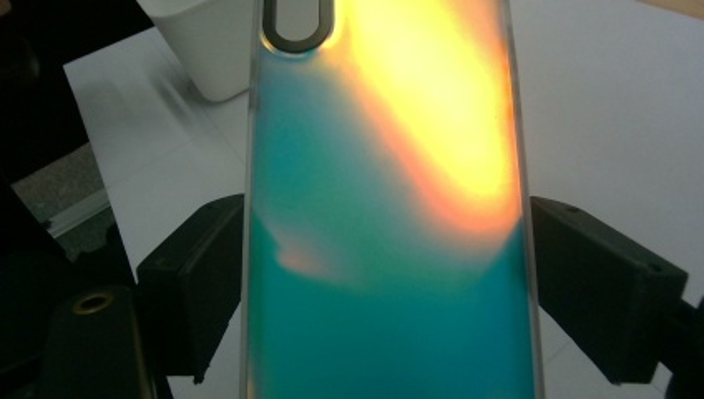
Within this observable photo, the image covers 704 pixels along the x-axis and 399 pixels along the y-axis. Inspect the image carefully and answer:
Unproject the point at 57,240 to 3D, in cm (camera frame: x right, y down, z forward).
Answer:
(-110.7, 15.5, 134.8)

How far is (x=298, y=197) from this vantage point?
83 millimetres

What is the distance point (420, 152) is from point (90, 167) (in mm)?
1918

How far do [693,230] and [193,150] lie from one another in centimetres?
36.3

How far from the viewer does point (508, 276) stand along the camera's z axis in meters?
0.082

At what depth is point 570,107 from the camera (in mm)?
283

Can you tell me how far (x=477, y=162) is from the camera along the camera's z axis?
0.284 ft

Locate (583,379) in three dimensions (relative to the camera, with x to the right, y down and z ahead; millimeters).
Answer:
(114, 89, 176)

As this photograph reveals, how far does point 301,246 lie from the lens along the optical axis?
82 millimetres

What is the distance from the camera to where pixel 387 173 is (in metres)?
0.085

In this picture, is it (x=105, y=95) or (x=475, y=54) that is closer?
(x=475, y=54)

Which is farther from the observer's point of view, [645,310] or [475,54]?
[475,54]

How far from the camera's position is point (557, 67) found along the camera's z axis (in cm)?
31.2

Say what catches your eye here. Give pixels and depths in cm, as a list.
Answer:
- case [391, 248]: 8.3 cm

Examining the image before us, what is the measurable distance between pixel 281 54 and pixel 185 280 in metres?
0.058

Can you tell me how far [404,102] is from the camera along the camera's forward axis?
0.291 feet

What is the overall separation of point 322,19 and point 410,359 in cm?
8.3

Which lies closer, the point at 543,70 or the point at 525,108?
the point at 525,108
